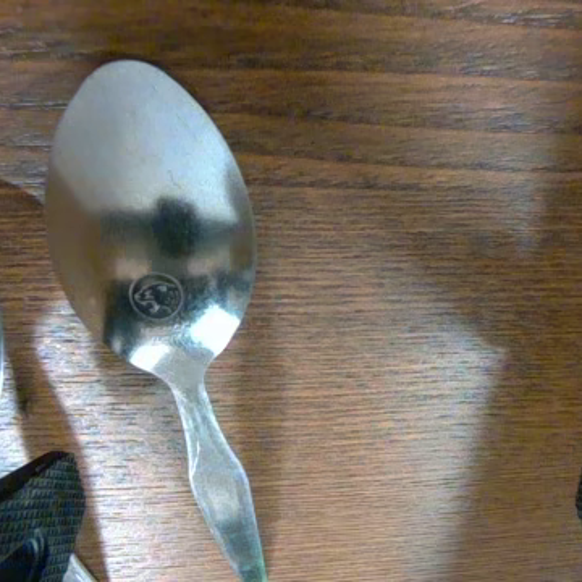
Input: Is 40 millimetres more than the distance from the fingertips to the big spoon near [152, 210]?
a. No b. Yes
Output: a
